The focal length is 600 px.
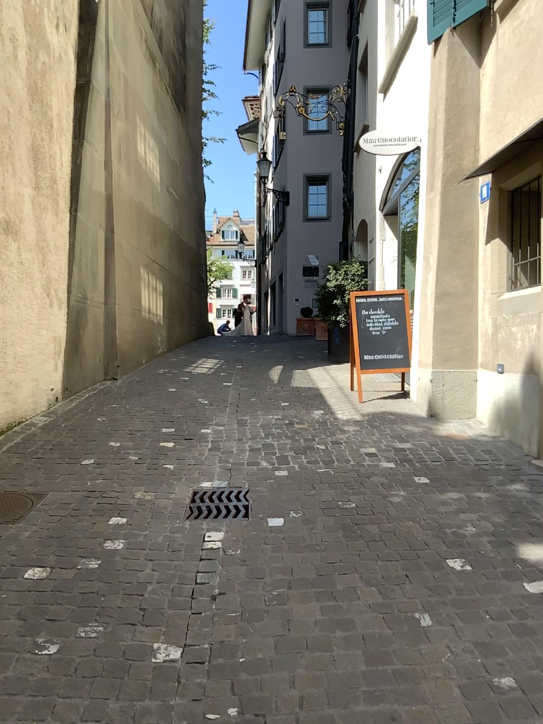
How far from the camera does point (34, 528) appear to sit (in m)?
3.20

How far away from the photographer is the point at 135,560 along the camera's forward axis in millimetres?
2885

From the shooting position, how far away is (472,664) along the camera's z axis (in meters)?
2.11

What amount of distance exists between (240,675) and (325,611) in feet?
1.63

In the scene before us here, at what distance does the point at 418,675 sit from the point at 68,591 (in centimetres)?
147

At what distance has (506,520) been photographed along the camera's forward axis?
3281 mm

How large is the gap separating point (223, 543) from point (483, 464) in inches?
82.7

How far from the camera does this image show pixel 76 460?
14.3 ft

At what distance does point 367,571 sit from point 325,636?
21.3 inches

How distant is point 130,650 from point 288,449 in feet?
8.44

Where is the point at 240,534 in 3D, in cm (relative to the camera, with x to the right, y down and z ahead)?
(-17, 93, 320)

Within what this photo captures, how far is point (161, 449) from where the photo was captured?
467 cm

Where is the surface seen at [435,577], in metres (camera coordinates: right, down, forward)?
(0.73, 0.97, 2.70)

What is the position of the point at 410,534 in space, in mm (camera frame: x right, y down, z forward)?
(717, 911, 3148)

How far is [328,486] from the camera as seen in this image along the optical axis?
12.8 feet

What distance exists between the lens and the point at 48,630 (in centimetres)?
230

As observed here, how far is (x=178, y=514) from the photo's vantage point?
345 centimetres
